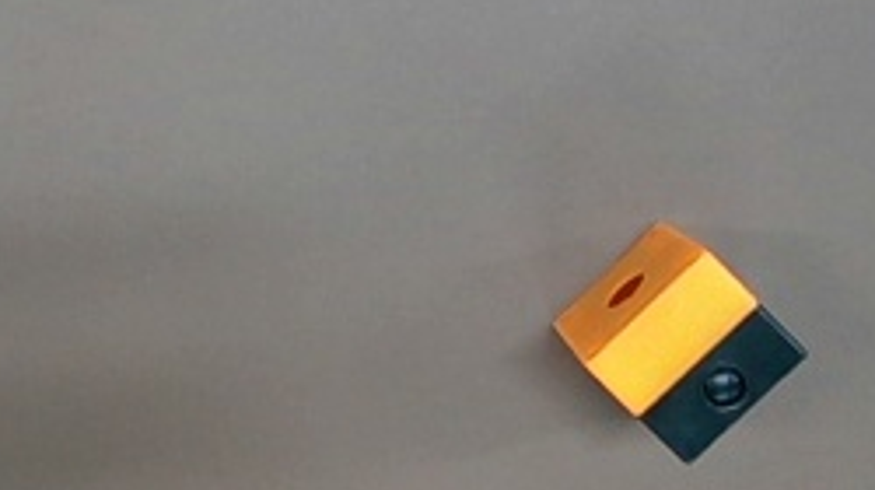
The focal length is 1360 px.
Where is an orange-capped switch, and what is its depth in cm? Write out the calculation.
Position in the image: (670, 330)
Opposite edges: (614, 271), (745, 412)
Size in the image = √((745 - 614)² + (412 - 271)²) = 192 px
Physical size ≈ 8.5 cm
Distance from the camera = focal length × physical size / size in the image = 1360 × 8.5 / 192 = 60.2 cm
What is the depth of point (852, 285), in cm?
64.6
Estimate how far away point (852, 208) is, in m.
0.640
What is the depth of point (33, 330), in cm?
65.8
